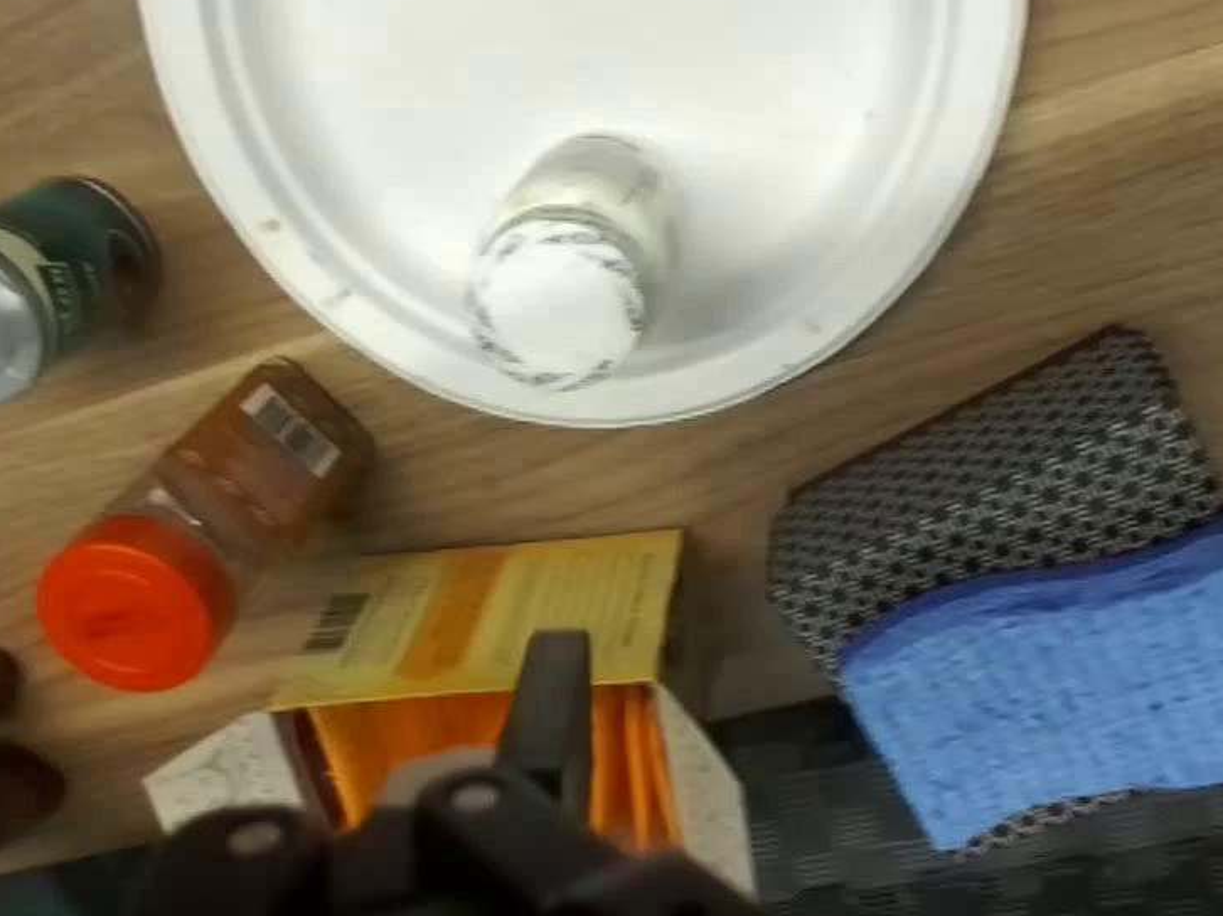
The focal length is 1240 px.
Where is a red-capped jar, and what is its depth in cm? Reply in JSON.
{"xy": [179, 541], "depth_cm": 29.7}
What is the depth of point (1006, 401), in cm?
33.7
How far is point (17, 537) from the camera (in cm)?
42.2
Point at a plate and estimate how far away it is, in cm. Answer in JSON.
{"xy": [255, 95], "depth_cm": 32.4}
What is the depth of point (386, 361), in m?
0.353
